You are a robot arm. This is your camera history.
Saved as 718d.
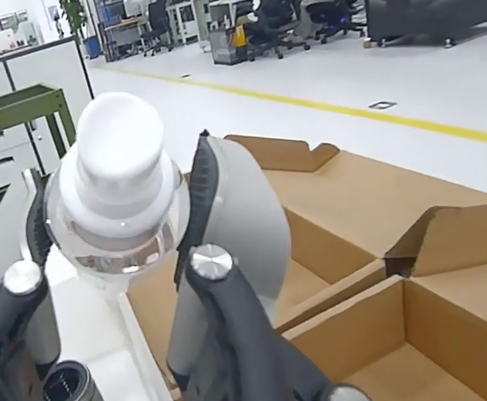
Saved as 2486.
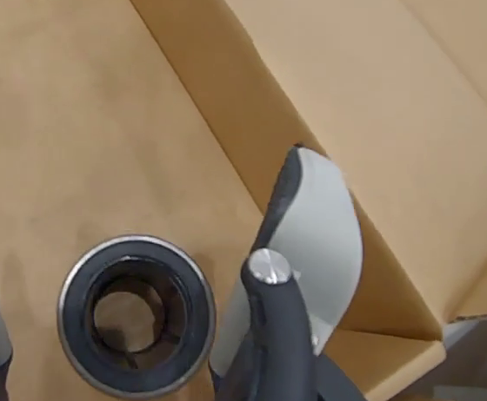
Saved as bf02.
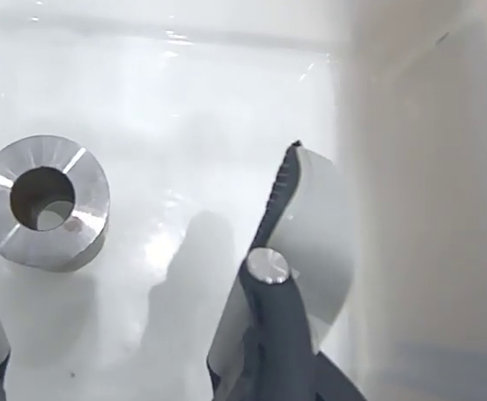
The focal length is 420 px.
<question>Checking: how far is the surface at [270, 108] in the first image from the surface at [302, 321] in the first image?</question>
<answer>278 centimetres or so.</answer>
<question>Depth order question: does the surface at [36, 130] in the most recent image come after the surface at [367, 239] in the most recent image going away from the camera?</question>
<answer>Nope</answer>
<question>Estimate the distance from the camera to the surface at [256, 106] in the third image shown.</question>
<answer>19 centimetres or so.</answer>
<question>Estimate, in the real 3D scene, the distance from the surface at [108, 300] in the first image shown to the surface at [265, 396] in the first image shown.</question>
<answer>My estimate is 38 centimetres.</answer>
